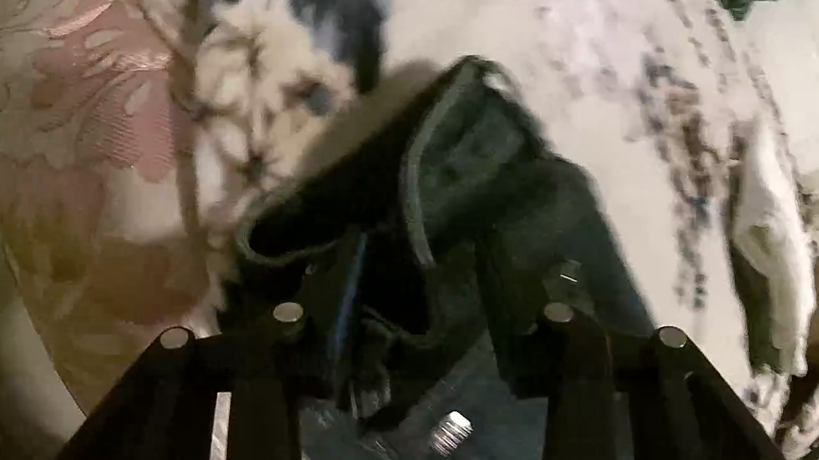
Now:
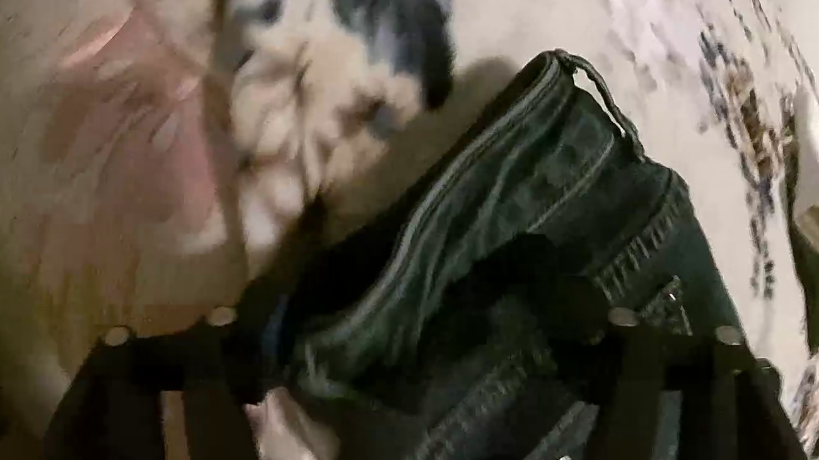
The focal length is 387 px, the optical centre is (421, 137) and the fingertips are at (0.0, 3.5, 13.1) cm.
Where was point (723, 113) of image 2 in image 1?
[657, 128]
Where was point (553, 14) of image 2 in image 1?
[485, 23]
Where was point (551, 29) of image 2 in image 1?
[481, 36]
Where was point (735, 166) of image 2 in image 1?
[666, 178]
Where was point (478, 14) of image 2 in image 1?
[414, 19]
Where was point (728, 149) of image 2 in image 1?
[659, 161]
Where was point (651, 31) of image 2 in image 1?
[588, 46]
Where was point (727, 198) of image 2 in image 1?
[651, 206]
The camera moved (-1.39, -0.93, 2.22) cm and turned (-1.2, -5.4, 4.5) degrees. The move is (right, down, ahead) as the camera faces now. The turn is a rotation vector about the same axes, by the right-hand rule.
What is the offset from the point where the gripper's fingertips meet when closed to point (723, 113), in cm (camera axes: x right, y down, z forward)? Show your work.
Match in image 1: (657, 128)
Lens distortion: too large to triangulate
Depth by eye ≈ 22.9 cm
Right of the camera ≈ 23.1 cm
Down from the camera ≈ -1.8 cm
Offset = (right, down, depth) - fingertips = (23.1, -1.8, 22.9) - (0.0, 3.5, 13.1) = (23.1, -5.3, 9.8) cm
Between the fingers? no
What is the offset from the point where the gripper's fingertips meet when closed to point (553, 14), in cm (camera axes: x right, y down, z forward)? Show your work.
Match in image 1: (485, 23)
Lens distortion: too large to triangulate
Depth by eye ≈ 15.4 cm
Right of the camera ≈ 5.7 cm
Down from the camera ≈ -5.3 cm
Offset = (right, down, depth) - fingertips = (5.7, -5.3, 15.4) - (0.0, 3.5, 13.1) = (5.7, -8.8, 2.3) cm
Between the fingers? no
